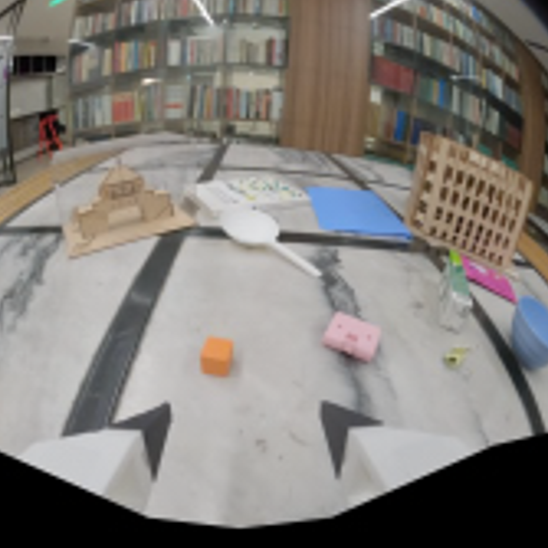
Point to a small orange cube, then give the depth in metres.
x=218, y=356, 0.275 meters

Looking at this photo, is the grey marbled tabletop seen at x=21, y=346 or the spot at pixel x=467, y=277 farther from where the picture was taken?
The spot at pixel x=467, y=277

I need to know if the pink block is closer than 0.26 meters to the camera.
No

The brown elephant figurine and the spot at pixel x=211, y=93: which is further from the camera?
I can't tell, because I don't see any brown elephant figurine.

